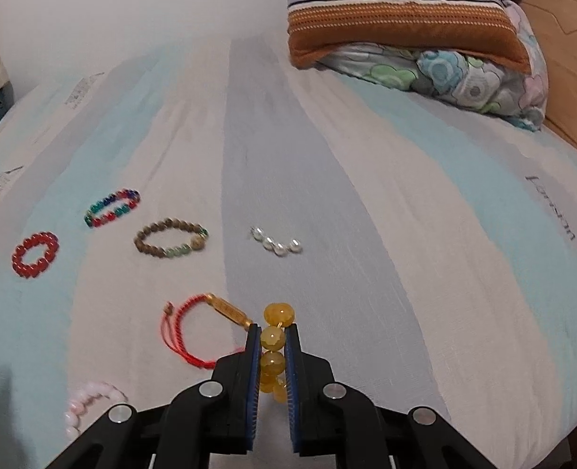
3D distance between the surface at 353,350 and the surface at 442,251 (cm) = 14
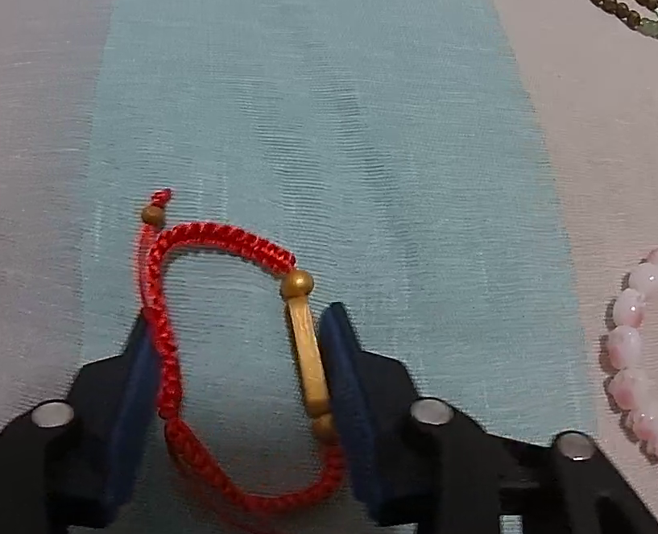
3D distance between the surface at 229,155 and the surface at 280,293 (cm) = 4
